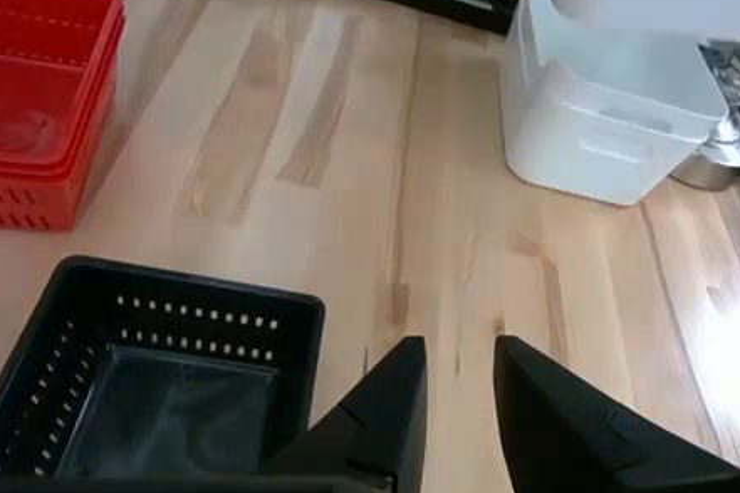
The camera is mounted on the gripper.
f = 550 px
In the gripper's camera frame: up or down to point at the red basket @ (0, 94)? Format: JSON
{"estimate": "up"}
At what distance from the camera does the red basket @ (0, 94) appear in metres? Format: JSON
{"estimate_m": 0.331}
Could you tell me how far to the left or right the black basket @ (153, 349) is from the fingers in metres? Format: JSON Count left as positive.
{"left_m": 0.138}
Which direction, left or right, aligns the end effector with the red basket @ (0, 94)? Format: JSON
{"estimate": "left"}
How much more forward travel do the fingers need to be level with the black basket @ (153, 349) in metres? Format: JSON
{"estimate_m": 0.136}
